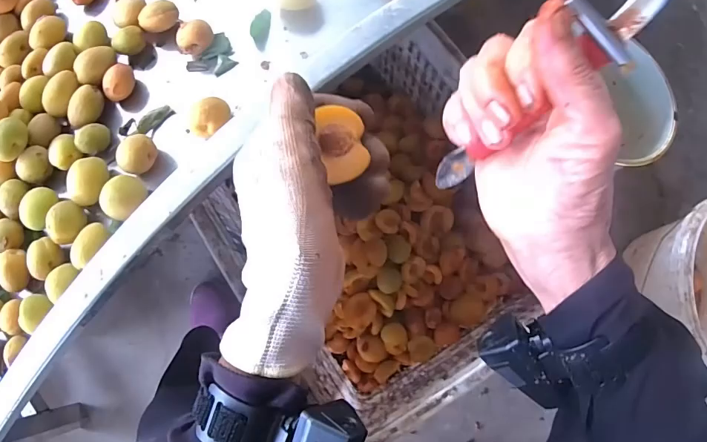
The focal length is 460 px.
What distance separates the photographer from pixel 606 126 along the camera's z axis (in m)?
0.168

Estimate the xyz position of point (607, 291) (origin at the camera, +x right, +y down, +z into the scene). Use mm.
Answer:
(129, 32, 205)

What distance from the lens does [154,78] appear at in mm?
410

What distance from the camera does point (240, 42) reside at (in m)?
0.388

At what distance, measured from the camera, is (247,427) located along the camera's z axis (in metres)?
0.220

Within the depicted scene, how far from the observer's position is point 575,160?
17.9cm

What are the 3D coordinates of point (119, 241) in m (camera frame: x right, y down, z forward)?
(-0.169, 0.009, 0.301)

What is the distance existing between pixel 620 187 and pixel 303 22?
2.058 ft

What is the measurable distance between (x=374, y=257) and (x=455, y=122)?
39.9cm

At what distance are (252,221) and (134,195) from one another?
16.0 centimetres

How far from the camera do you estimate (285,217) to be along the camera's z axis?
21.6cm

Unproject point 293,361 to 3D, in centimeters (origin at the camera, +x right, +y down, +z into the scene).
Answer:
(-3.2, 7.3, 22.9)

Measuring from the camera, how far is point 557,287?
0.212 meters

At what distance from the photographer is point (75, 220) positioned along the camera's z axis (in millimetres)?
334

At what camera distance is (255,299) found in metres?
0.228

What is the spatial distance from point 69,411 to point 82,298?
59.4 centimetres
